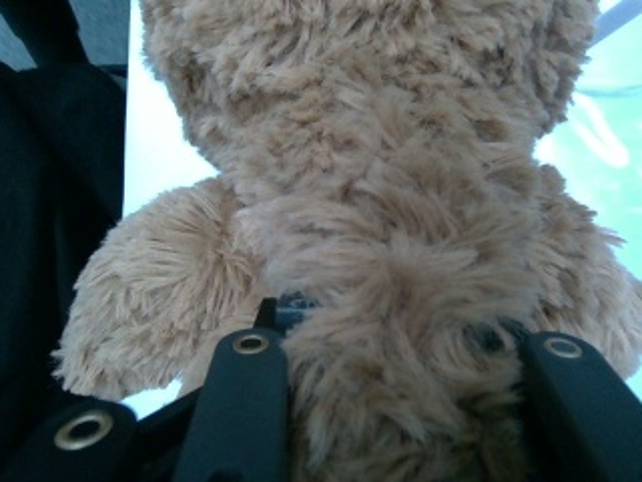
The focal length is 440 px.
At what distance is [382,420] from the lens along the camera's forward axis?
71mm

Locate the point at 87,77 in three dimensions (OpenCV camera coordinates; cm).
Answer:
(-19.5, -13.7, 36.9)

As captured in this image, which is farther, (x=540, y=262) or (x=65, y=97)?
(x=65, y=97)

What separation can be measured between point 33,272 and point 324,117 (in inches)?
10.44

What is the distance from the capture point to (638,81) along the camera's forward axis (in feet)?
0.93

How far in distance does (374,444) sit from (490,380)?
22mm

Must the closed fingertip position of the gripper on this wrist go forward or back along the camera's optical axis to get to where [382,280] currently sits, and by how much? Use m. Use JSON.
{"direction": "back", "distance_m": 0.032}

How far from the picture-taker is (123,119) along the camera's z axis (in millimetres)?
360

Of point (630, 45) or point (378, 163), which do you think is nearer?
point (378, 163)

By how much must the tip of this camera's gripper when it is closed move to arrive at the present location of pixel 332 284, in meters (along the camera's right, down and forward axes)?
(-0.011, -0.001, -0.030)

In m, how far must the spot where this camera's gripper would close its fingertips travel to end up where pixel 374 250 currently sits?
0.03

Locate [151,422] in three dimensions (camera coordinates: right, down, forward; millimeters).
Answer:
(-25, 27, 66)

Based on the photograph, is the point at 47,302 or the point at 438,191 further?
the point at 47,302

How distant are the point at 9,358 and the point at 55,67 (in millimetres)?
250

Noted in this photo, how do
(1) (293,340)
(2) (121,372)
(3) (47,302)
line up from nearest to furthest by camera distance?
(1) (293,340)
(2) (121,372)
(3) (47,302)

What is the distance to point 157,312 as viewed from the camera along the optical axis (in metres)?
0.10

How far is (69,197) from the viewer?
313mm

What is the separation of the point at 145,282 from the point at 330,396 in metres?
0.06

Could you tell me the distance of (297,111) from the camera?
9.1cm

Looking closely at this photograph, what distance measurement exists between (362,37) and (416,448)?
7.7 cm

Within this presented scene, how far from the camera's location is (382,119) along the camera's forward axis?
8.8 centimetres

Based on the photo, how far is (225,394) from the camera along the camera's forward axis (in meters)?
0.06

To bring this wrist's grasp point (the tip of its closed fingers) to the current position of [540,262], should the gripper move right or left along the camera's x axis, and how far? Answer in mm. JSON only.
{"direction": "right", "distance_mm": 32}

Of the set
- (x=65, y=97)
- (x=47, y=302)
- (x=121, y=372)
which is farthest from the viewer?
(x=65, y=97)

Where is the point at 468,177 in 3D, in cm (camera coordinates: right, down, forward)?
(2.9, -1.3, 8.5)

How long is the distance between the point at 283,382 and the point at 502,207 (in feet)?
0.18

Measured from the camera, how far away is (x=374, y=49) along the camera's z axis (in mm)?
89
